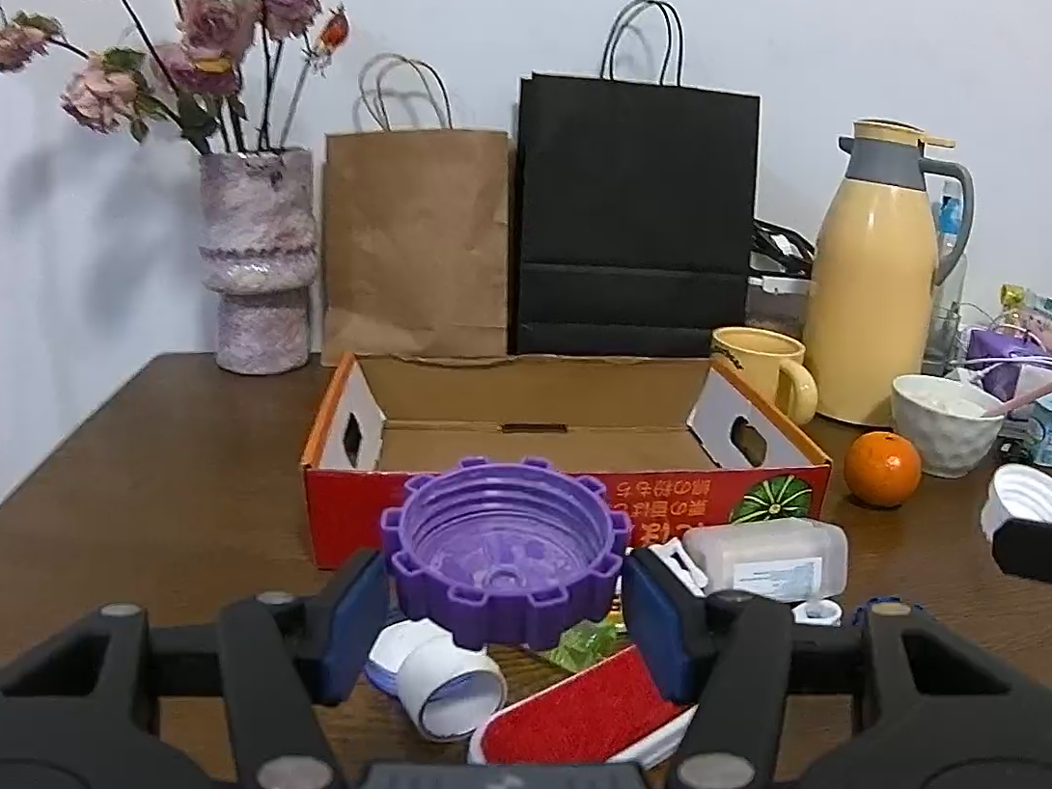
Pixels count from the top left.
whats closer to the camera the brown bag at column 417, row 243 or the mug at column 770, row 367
mug
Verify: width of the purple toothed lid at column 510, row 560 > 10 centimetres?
Nope.
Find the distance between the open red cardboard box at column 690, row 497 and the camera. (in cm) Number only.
42.8
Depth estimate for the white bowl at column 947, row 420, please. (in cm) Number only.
54.4
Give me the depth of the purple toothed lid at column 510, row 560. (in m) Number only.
0.153
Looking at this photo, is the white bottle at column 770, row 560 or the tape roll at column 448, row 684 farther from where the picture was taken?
white bottle
